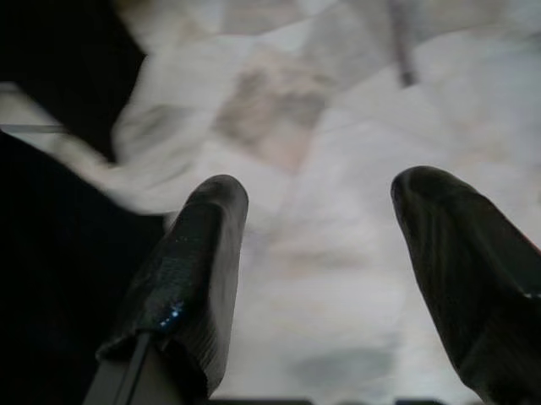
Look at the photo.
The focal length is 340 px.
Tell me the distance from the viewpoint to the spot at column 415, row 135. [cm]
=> 80.6 cm
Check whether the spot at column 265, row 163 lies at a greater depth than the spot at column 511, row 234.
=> yes
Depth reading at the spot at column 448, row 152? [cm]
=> 78.8 cm
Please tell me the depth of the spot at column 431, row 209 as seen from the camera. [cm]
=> 7.7 cm
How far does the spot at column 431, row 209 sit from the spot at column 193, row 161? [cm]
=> 88.4 cm
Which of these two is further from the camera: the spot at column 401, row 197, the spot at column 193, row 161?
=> the spot at column 193, row 161
